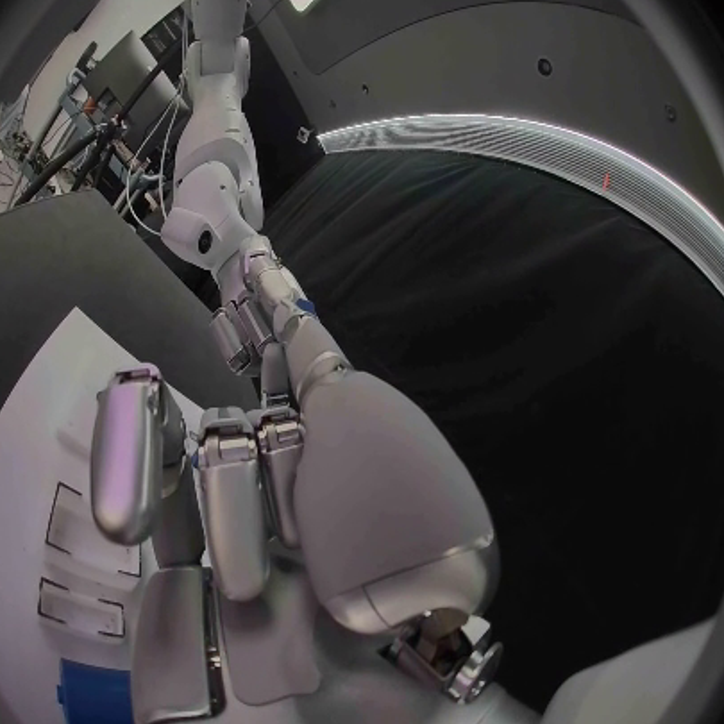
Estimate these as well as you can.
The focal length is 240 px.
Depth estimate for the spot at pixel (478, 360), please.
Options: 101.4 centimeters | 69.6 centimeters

69.6 centimeters

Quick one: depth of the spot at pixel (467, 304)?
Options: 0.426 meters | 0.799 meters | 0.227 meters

0.799 meters

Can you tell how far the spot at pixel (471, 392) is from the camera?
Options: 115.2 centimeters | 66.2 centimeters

66.2 centimeters

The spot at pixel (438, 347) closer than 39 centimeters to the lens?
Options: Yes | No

No

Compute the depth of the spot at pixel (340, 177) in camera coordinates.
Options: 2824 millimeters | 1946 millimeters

1946 millimeters

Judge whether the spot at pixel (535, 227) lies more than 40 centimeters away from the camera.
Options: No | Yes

Yes

